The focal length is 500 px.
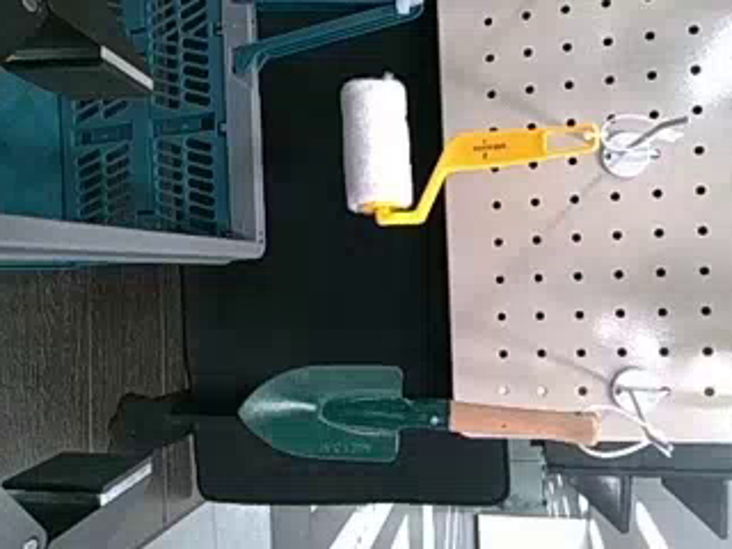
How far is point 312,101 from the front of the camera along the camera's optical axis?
0.44 meters

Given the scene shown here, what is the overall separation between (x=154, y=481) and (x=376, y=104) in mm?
368

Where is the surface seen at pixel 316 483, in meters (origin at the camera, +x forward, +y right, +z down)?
(0.441, -0.043, 0.187)

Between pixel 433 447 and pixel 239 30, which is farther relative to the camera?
pixel 433 447

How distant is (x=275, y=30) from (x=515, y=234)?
0.28m

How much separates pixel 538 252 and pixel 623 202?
0.231 ft

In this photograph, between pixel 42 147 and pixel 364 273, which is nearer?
pixel 42 147

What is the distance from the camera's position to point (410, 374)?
422 mm

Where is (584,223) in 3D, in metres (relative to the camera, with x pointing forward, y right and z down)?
(0.361, 0.163, -0.039)

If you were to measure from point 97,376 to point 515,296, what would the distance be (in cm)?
32.5

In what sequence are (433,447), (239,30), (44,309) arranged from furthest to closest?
(433,447) → (44,309) → (239,30)

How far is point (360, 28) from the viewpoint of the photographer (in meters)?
0.30

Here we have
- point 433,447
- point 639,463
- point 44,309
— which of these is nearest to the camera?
point 44,309

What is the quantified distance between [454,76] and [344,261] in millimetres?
177

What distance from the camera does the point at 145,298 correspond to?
43.8 centimetres

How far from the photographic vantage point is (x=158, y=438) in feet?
1.44

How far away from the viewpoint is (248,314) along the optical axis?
46.4 centimetres

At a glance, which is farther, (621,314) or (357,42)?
(357,42)

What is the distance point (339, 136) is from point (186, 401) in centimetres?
28.5

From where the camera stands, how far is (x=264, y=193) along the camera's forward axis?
1.492 feet

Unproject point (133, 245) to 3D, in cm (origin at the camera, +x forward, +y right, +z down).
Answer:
(21.2, -9.7, -1.2)

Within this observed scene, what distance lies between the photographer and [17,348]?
0.33 metres

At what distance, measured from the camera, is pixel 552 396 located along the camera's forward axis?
367 mm
